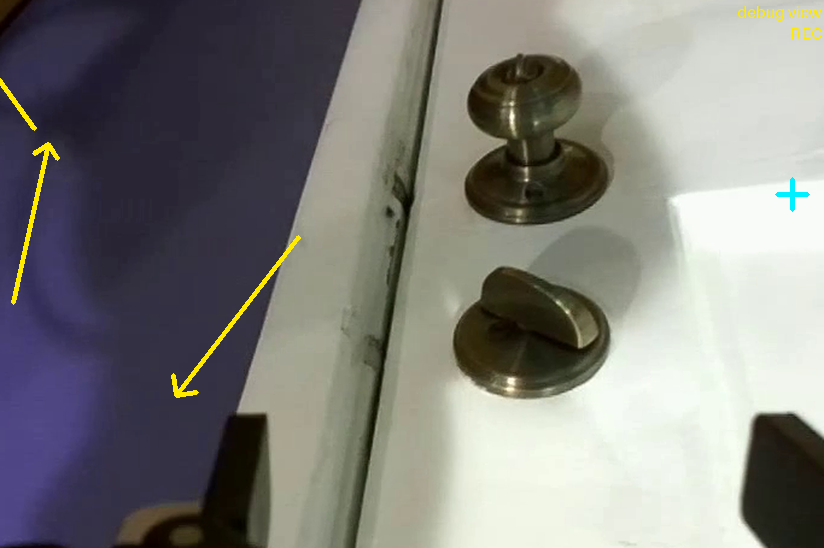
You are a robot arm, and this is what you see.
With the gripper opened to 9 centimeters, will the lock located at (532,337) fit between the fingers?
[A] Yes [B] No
A
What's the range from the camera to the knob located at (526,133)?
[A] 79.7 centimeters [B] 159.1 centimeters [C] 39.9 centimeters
C
